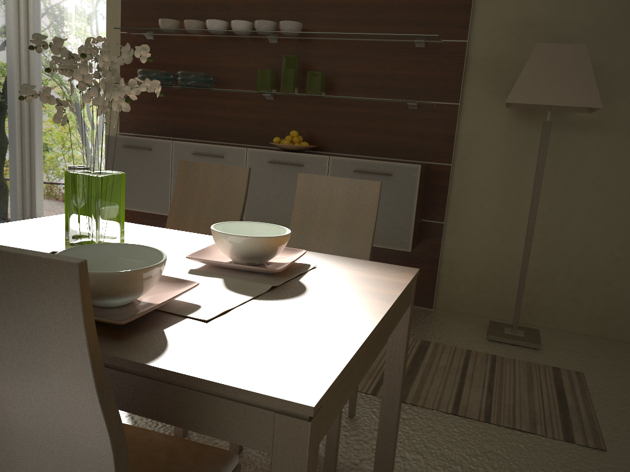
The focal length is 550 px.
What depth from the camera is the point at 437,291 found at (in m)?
3.94

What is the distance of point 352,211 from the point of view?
2.22m

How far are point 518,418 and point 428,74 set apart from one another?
2.29 metres

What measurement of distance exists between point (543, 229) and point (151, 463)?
3.16 metres

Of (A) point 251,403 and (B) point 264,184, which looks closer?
(A) point 251,403

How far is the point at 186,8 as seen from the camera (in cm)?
422

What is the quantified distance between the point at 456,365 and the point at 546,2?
91.5 inches

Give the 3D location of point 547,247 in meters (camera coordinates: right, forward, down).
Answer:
(1.55, 3.64, 0.08)

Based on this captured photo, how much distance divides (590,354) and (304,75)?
267cm

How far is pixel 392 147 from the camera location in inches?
152

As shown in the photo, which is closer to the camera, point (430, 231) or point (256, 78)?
point (430, 231)

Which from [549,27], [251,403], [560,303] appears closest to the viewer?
[251,403]

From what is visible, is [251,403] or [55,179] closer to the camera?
[251,403]

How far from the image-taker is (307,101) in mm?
4008

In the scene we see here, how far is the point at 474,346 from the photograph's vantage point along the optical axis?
3.29 metres

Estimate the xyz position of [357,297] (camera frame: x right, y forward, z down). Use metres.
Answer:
(0.11, 1.38, 0.16)

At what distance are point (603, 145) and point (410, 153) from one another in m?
1.21

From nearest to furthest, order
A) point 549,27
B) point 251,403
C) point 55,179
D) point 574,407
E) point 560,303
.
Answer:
point 251,403
point 574,407
point 549,27
point 560,303
point 55,179

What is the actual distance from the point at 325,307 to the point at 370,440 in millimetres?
1125

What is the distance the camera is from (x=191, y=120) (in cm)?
436

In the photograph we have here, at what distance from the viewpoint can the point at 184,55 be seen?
429 centimetres

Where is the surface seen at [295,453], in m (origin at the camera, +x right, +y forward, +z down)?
(-0.03, 0.85, 0.34)

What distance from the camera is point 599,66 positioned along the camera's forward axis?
3383mm
